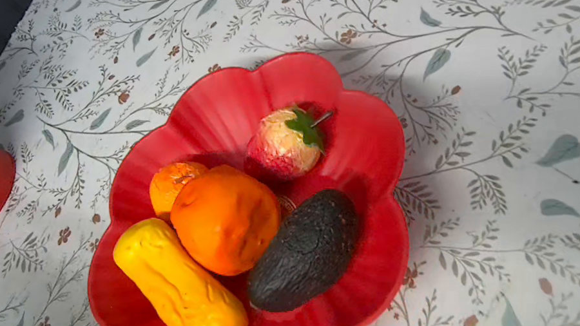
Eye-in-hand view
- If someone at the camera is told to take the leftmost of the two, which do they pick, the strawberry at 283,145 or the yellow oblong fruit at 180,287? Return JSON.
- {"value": "the yellow oblong fruit"}
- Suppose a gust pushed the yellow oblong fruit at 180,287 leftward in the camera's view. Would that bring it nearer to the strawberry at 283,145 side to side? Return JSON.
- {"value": "no"}
